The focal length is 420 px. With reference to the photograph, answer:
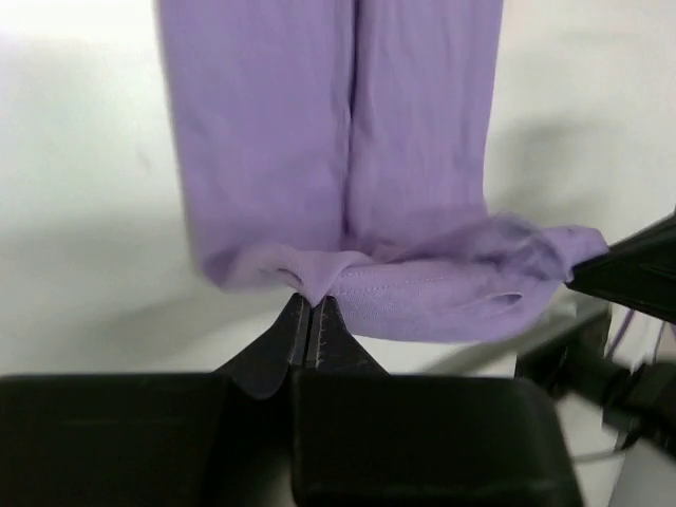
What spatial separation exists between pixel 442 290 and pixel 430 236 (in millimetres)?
104

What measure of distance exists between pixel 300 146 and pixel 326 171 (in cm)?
2.3

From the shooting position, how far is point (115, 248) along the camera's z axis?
195 mm

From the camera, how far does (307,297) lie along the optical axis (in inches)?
5.36

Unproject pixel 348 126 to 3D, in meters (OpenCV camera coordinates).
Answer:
(0.010, -0.076, 0.240)

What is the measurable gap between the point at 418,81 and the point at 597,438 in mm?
674

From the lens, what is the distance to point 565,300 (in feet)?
1.522

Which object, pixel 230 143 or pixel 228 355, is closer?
pixel 230 143

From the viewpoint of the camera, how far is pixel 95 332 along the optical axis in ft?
0.662

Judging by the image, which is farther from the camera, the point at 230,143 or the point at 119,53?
the point at 230,143

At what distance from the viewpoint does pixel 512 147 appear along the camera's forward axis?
1.079 ft

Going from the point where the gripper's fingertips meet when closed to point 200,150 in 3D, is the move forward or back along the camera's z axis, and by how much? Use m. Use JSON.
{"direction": "forward", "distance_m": 0.052}

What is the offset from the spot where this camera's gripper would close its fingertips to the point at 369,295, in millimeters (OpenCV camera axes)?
(21, -2, 17)

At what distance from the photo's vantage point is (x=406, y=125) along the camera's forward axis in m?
0.258

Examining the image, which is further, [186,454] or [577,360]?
[577,360]

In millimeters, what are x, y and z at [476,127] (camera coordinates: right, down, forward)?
(105, -93, 295)

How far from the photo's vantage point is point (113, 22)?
0.169 metres

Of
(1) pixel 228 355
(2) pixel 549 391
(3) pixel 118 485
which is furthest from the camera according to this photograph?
(2) pixel 549 391

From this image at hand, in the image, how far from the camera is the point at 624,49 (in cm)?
37.4

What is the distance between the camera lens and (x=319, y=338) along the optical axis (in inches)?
3.94

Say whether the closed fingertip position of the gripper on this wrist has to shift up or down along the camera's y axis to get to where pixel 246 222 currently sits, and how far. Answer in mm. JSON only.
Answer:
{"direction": "up", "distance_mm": 36}

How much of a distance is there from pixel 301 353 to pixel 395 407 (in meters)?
0.061

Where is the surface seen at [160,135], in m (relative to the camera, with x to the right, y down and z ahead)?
(-0.079, -0.056, 0.191)

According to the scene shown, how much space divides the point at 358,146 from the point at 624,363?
40.3cm

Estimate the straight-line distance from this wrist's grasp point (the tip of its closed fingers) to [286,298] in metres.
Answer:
0.110

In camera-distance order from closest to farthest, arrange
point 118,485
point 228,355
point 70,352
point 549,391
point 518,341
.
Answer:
point 118,485
point 70,352
point 228,355
point 518,341
point 549,391

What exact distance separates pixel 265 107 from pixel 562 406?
0.530m
